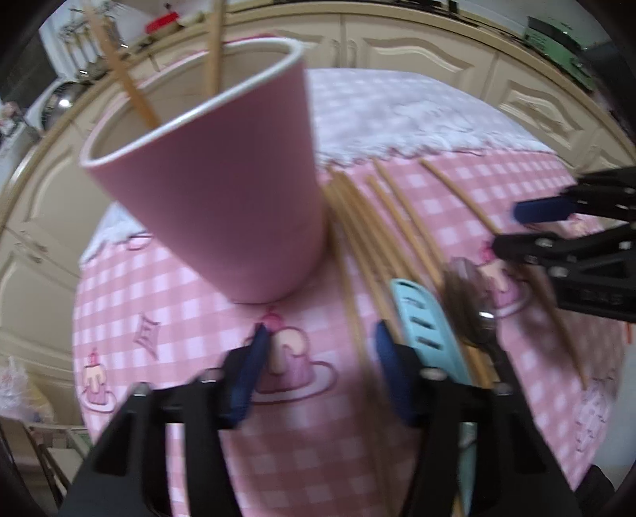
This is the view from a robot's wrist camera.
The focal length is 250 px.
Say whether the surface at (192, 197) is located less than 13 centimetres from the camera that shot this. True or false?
True.

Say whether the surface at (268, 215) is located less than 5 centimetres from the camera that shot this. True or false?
False.

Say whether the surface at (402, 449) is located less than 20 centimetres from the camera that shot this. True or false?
True.

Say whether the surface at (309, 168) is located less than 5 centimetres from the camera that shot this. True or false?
False.

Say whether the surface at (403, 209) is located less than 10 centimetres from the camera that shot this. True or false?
False.

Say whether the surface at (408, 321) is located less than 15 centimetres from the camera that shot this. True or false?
True.

